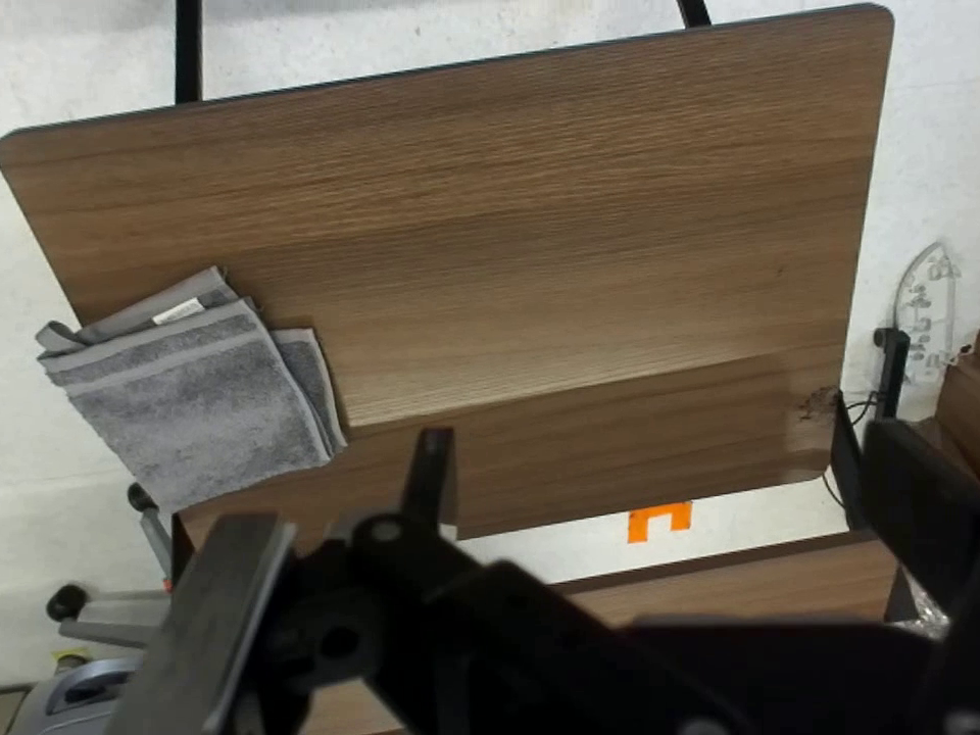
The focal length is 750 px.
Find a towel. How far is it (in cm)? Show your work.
Location: (198, 399)
Edge pixels: (91, 426), (319, 349)
Size in the image = √((319 - 91)² + (426 - 349)²) = 241 px
Real size ≈ 18.3 cm
Depth = focal length × real size / size in the image = 750 × 18.3 / 241 = 57.0 cm
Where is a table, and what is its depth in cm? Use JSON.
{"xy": [516, 224], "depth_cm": 55.0}
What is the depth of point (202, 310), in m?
0.551
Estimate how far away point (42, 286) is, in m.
1.082
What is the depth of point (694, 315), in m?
0.612
